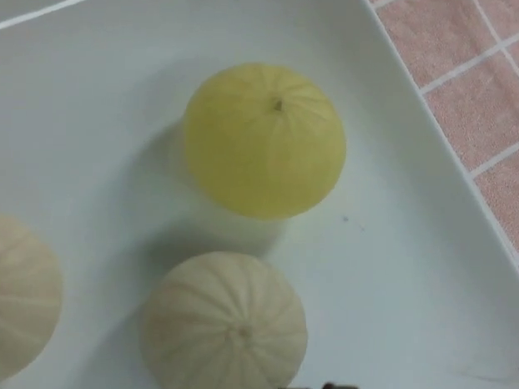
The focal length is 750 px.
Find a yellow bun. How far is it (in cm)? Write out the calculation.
Location: (265, 139)
Edge pixels: (184, 114), (342, 167)
Apparent size = √((342 − 184)² + (167 − 114)²) = 167 px
Real size ≈ 5.4 cm
Distance = focal length × real size / apparent size = 750 × 5.4 / 167 = 24.3 cm
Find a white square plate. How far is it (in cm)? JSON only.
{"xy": [456, 311], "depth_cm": 28.0}
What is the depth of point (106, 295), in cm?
24.6
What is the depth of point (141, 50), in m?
0.27
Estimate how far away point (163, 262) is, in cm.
25.4
